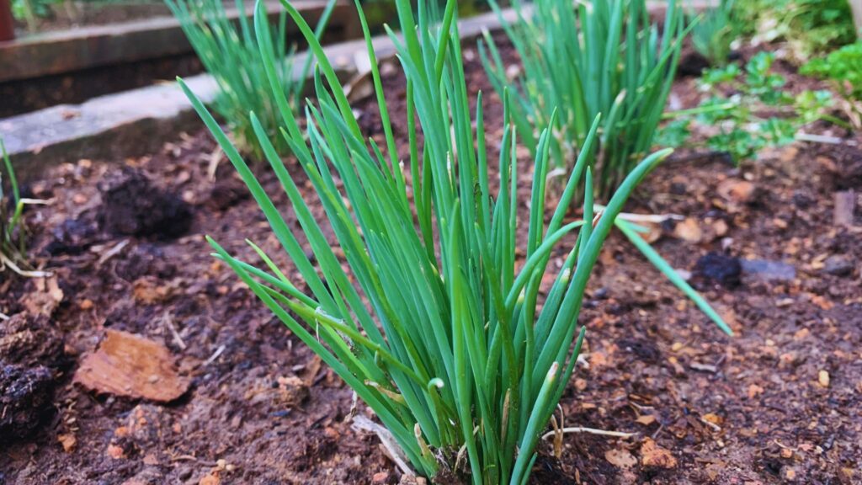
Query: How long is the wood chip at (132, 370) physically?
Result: 5.0 centimeters
